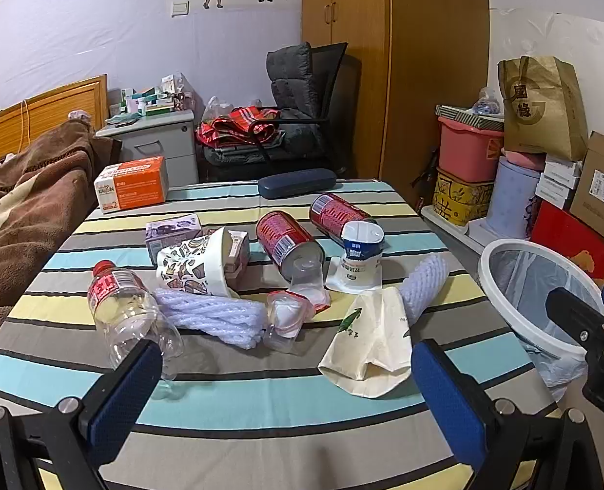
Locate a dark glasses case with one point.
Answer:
(295, 183)

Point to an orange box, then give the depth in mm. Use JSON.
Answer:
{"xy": [134, 190], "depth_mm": 449}

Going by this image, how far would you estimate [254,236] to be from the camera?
1.289ft

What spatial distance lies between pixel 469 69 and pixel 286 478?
1.312 meters

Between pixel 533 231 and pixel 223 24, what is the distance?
64.15 inches

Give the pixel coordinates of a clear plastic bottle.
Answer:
(125,310)

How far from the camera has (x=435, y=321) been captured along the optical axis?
26.8cm

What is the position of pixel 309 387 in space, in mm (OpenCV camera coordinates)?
(6, 107, 208)

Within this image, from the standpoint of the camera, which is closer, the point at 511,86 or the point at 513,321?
the point at 513,321

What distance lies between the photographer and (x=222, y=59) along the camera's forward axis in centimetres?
129.5

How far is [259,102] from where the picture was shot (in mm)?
1479

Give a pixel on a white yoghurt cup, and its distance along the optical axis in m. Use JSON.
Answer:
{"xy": [359, 256], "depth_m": 0.286}

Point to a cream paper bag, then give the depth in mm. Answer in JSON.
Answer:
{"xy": [371, 344], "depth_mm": 232}

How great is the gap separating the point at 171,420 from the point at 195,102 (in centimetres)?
152.8

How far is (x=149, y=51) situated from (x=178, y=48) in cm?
15.2

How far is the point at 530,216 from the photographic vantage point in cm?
79.9

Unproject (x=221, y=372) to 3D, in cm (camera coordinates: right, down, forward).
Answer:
(-6.3, 10.0, 21.6)

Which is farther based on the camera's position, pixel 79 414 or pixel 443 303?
pixel 443 303

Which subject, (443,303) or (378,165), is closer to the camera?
(443,303)

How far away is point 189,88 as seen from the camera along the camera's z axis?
130.9 cm

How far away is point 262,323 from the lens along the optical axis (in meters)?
0.233

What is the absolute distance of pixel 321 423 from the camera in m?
0.182

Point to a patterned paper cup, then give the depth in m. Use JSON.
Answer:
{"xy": [198, 266], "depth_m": 0.248}
